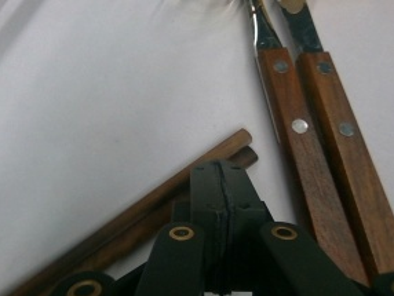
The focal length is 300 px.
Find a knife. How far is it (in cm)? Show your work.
Pixel: (350, 158)
Edge pixels: (324, 145), (360, 132)
Span in the image = √((360 − 324)² + (145 − 132)²) = 38 px
True span ≈ 1.5 cm
Distance = focal length × true span ÷ span in the image = 300 × 1.5 ÷ 38 = 11.8 cm
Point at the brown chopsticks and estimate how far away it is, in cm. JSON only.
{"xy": [123, 227], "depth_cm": 10.9}
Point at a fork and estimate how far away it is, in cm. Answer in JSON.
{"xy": [302, 152], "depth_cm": 11.0}
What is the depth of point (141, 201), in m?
0.112
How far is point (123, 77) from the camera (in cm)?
12.8
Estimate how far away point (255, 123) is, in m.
0.124
